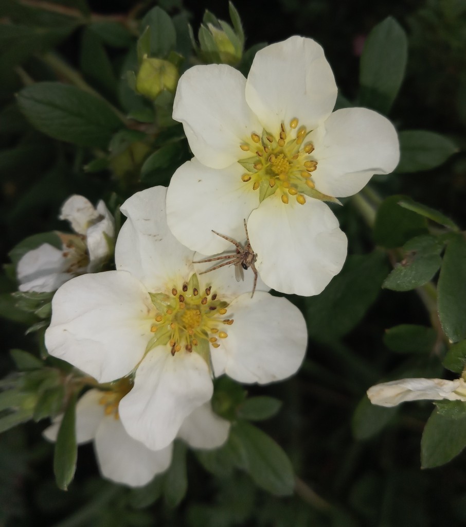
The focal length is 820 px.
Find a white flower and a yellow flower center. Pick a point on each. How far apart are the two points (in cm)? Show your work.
White flower: pixel (169, 326), depth: about 10.9 cm
Yellow flower center: pixel (281, 163), depth: about 10.6 cm
Offset in the image plane: about 2.6 cm
Depth offset = 10.9 - 10.6 = 0.3 cm
Distance = sqrt(offset in the image plane^2 + depth offset^2) = sqrt(2.6^2 + 0.3^2) = 2.6 cm
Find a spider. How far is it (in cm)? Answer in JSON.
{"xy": [236, 259], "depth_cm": 10.4}
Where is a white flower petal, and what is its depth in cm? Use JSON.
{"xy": [101, 323], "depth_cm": 10.2}
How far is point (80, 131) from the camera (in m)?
0.121
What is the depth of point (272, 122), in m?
0.104
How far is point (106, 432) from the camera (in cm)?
11.9
